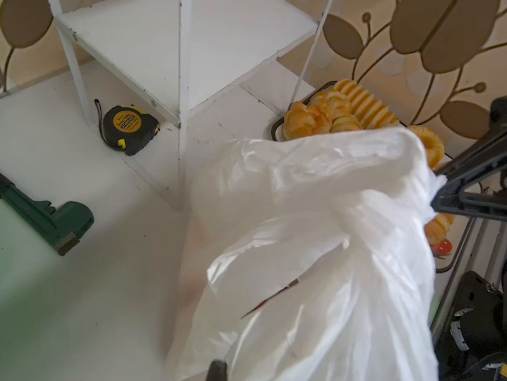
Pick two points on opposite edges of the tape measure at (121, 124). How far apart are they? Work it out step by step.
Actual size ≈ 7.2 cm
Edges: (110, 146), (132, 105)
Size in pixels = √((132 − 110)² + (146 − 105)²) = 47 px
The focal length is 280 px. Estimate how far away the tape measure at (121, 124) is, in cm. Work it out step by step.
Depth = focal length × actual size / size in pixels = 280 × 7.2 / 47 = 42.9 cm
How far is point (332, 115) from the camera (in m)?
0.516
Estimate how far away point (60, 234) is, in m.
0.350
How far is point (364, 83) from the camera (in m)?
0.612
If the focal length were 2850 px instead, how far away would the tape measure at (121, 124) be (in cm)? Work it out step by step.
Depth = focal length × actual size / size in pixels = 2850 × 7.2 / 47 = 436.6 cm
